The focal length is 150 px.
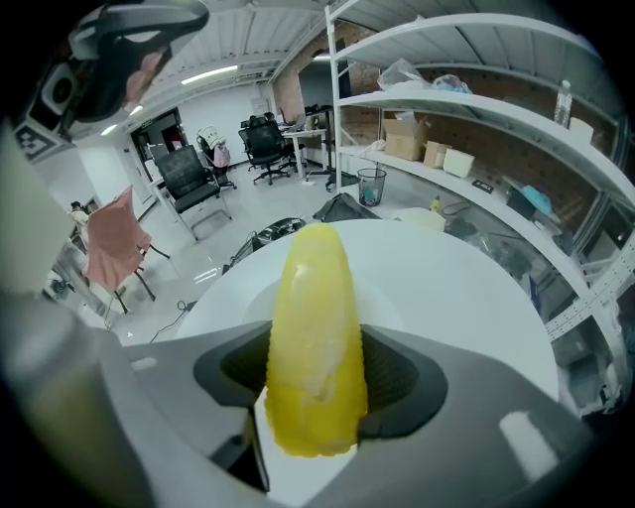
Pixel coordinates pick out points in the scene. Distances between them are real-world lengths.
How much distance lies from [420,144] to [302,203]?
4.208ft

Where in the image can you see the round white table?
[476, 298]

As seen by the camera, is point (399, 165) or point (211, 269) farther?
point (211, 269)

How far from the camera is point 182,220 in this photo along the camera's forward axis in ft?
3.82

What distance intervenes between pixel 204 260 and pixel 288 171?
227.8cm

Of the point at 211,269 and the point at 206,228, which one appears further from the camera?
the point at 206,228

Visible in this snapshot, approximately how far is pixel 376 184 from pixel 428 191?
59.8cm

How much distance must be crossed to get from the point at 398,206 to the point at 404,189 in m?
0.43

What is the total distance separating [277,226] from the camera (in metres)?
1.22

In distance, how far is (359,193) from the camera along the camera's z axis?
1.19 meters

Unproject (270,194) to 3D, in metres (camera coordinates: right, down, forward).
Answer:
(-0.672, -0.794, 1.978)

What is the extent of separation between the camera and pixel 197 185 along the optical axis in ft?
4.50

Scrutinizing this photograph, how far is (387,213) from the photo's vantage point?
1.07m

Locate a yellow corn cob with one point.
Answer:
[313,337]

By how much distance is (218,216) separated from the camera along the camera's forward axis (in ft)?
5.63

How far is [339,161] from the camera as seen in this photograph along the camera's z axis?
4.278 feet

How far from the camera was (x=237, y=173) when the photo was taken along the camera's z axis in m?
3.30

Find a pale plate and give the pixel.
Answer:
(384, 300)

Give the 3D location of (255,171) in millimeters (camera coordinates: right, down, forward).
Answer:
(-1454, -1862, 3081)

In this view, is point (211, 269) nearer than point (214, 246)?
Yes
